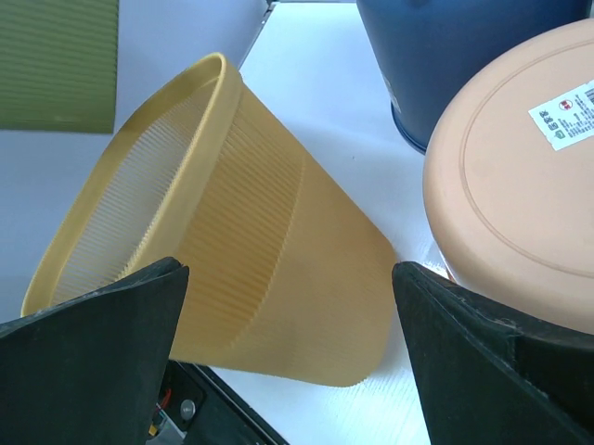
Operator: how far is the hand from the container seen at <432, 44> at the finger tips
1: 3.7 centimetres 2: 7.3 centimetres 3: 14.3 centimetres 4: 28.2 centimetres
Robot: 4
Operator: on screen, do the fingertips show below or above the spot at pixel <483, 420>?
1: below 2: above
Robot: 2
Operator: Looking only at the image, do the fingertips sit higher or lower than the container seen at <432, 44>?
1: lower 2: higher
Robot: 1
